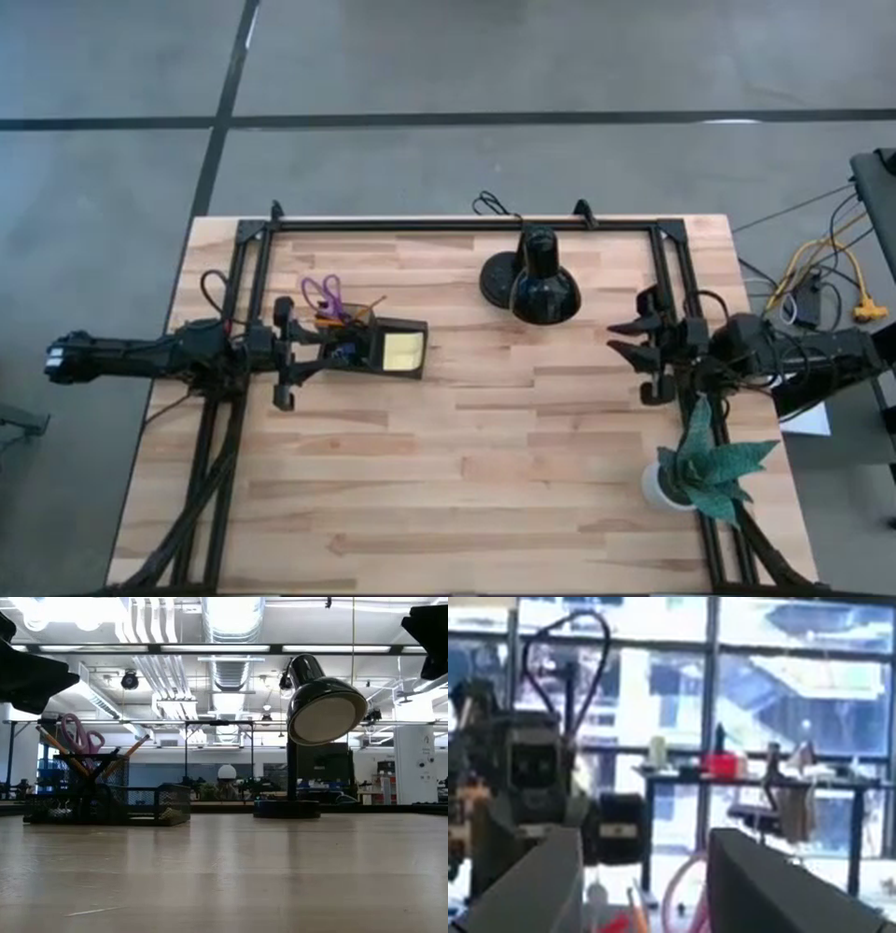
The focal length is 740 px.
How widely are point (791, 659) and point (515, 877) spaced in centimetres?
508.6

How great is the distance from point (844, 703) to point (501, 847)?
185.69 inches

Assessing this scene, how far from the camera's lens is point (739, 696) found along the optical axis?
502.9 centimetres

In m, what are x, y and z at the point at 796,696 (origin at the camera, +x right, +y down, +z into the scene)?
(0.814, -0.461, 5.070)

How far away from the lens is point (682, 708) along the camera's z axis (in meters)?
4.988

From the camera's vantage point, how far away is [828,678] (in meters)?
5.083

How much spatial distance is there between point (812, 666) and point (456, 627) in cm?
236.5

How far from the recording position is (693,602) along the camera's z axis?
195.12 inches

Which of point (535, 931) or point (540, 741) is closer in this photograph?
point (535, 931)

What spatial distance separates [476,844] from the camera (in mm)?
578

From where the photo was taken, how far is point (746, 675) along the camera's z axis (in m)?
5.029

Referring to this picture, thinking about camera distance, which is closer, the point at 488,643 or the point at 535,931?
the point at 535,931

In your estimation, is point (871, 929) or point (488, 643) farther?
point (488, 643)

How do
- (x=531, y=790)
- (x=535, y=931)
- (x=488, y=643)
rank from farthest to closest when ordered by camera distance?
(x=488, y=643), (x=531, y=790), (x=535, y=931)

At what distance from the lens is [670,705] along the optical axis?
196.00 inches

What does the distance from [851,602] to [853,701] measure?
0.655 meters

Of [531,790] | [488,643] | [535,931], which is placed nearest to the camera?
[535,931]

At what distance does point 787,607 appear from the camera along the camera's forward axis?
16.536 feet

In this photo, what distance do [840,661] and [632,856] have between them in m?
4.667

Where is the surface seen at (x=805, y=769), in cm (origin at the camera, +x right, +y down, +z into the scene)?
(84.4, 2.5, 491.3)

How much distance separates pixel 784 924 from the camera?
7.8 centimetres

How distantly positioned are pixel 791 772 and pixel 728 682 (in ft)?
2.365

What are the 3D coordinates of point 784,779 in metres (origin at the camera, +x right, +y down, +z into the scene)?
(0.704, 0.083, 4.848)
